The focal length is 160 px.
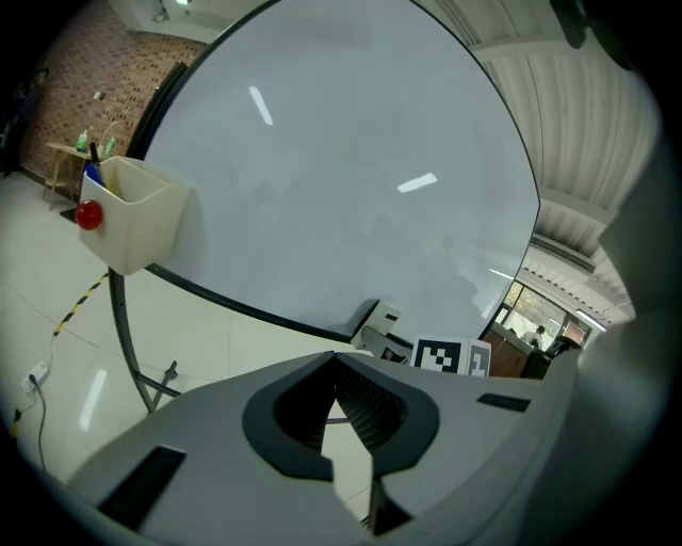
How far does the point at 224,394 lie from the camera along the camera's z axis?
0.052m

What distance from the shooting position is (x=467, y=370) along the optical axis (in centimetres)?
13.4

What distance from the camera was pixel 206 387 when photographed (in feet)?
0.174

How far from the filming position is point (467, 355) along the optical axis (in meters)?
0.140
